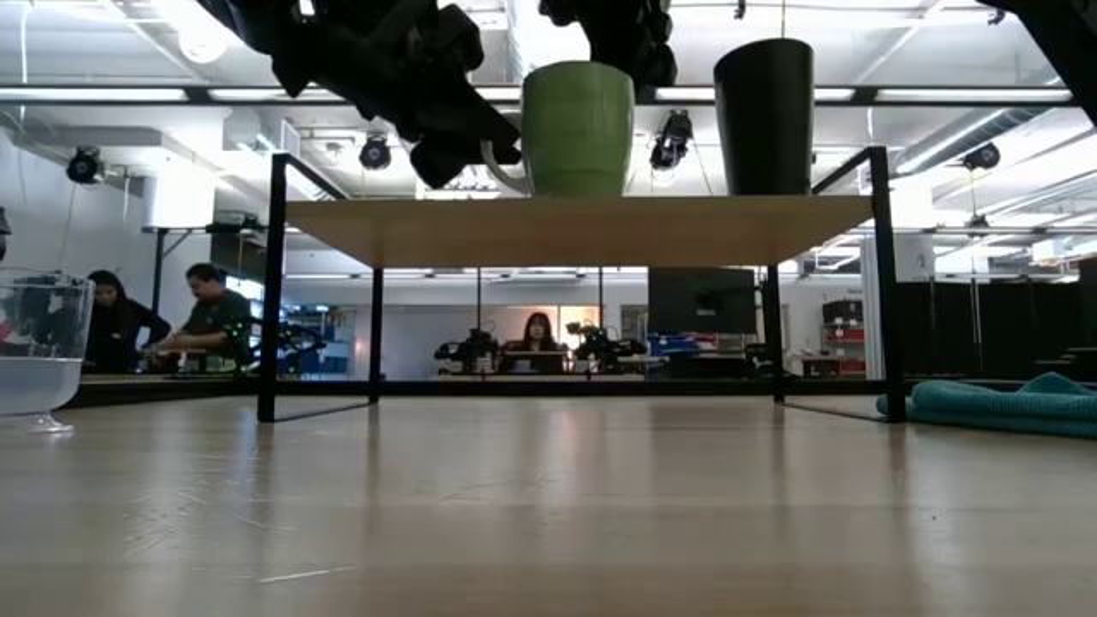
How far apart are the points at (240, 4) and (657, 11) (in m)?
0.324
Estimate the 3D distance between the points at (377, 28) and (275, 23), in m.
0.148
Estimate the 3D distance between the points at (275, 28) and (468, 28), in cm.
15.9
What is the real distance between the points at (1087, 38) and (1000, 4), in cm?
6.9
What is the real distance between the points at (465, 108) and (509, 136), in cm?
3.9
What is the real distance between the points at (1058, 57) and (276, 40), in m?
0.607
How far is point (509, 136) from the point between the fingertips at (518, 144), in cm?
1.7
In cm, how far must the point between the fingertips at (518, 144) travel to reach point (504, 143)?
2.0
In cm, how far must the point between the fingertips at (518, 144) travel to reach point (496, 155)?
2.2
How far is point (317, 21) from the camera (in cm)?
45.5
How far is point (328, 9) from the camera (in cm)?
47.4
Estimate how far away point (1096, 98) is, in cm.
39.5
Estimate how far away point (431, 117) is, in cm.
42.2
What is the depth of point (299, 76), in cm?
47.7
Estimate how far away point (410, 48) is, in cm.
39.9
